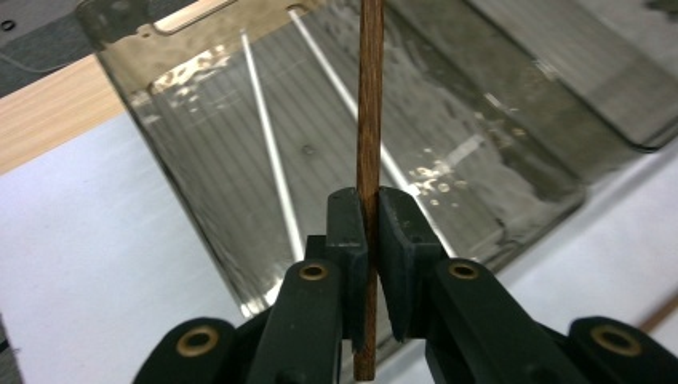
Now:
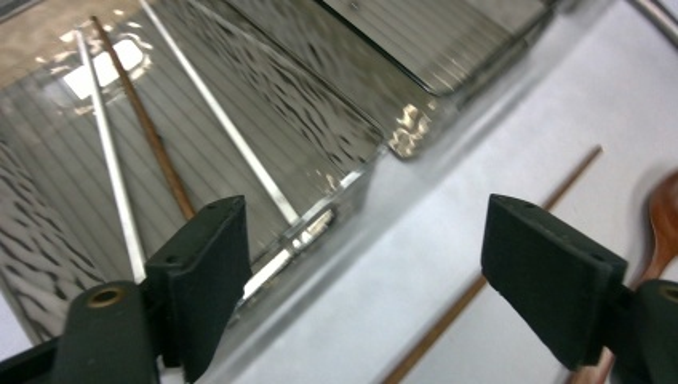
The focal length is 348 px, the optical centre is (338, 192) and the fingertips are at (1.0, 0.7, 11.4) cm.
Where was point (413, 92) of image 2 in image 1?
[608, 146]
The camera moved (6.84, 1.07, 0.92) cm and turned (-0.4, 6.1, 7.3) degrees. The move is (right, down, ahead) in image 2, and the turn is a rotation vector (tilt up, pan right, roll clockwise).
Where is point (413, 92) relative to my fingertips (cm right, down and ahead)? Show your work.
Match in image 1: (608, 146)
Lens distortion: small
With the camera's turn undone = (608, 146) rotated by (0.4, -6.1, -7.3) degrees = (546, 118)
Parallax in x = 546 - 413 = 133 px
Pixels from centre = 546 - 338 = 208 px
Depth = (focal length * move right - pixels from centre * move ahead) / parallax = (348 * 6.84 - 208 * 0.92) / 133 = (2380.32 - 191.36) / 133 = 2188.96 / 133 = 16.5 cm
Right of the camera = (x - centre x) * depth / focal length = (413 - 338) * 16.5 / 348 = 3.6 cm
Down from the camera = (y - centre y) * depth / focal length = (92 - 192) * 16.5 / 348 = -4.7 cm
From the fingertips = (right, down, depth) - fingertips = (3.6, -4.7, 16.5) - (1.0, 0.7, 11.4) = (2.6, -5.4, 5.1) cm
Would closing now pinch that exact spot? no
